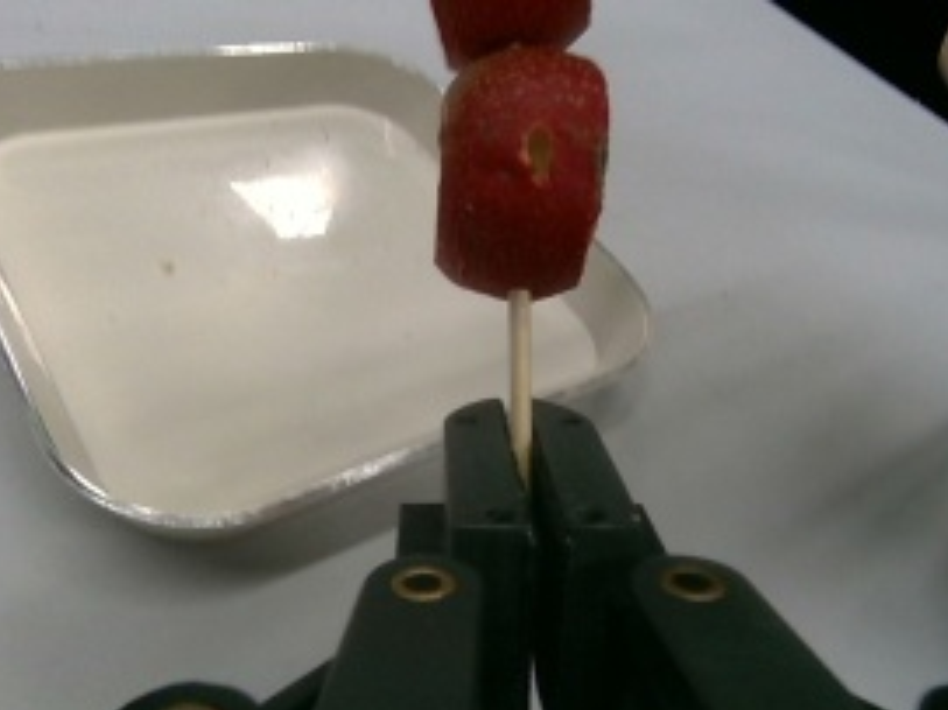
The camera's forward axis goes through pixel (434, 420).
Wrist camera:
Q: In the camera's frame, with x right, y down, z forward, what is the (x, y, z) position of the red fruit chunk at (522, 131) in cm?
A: (0.8, -2.8, 7.2)
